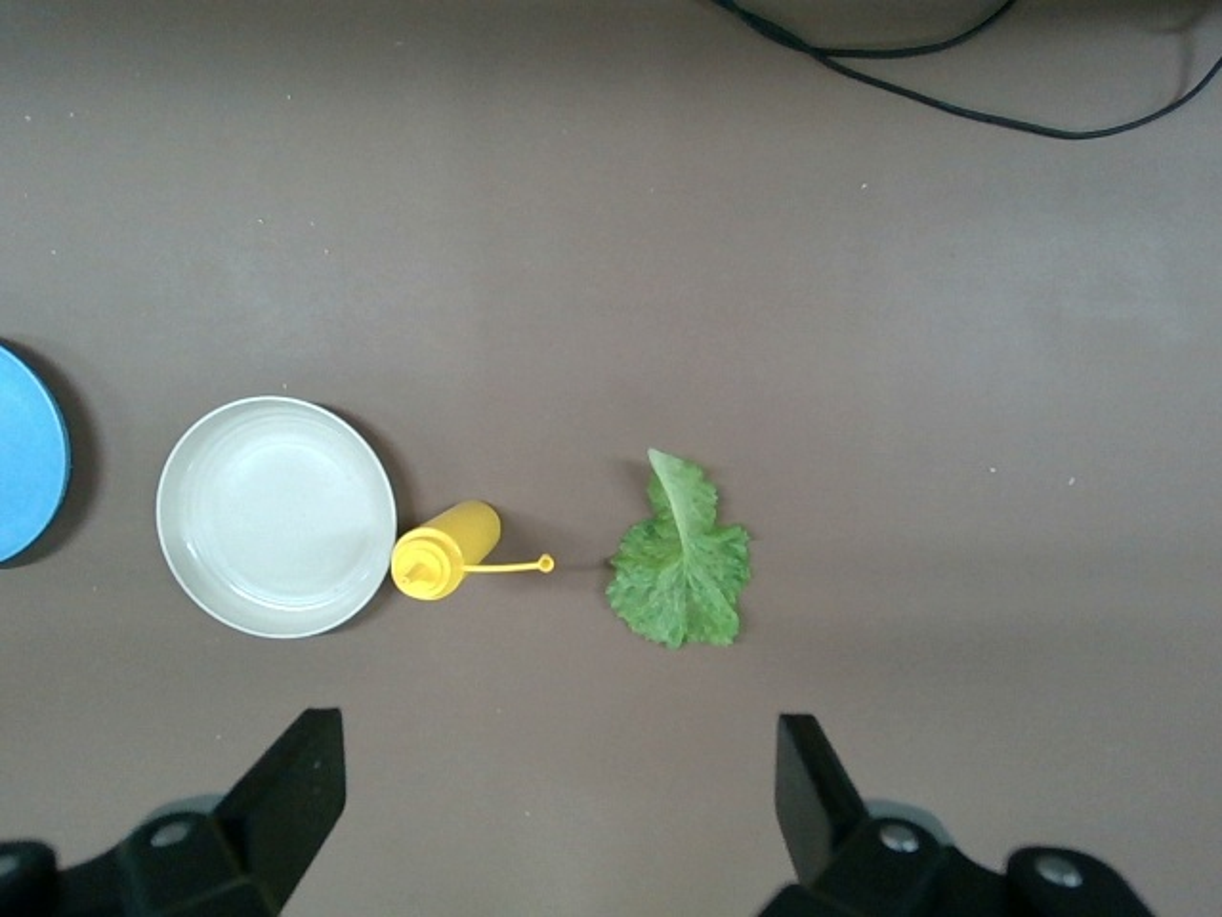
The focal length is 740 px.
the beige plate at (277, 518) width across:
7.8 in
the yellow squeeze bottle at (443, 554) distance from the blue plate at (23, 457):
16.2 in
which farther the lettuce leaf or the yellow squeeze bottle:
The lettuce leaf
